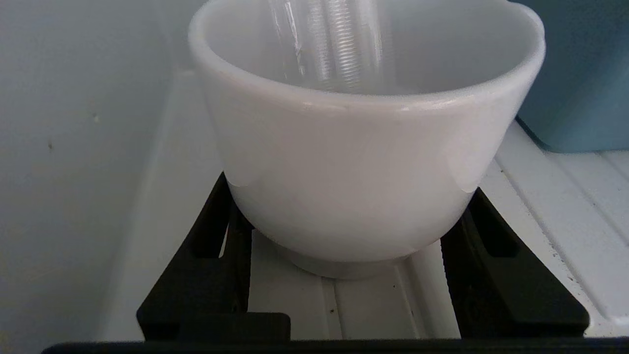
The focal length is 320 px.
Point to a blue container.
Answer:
(579, 73)

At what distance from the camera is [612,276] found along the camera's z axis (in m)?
0.12

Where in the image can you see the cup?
(363, 162)
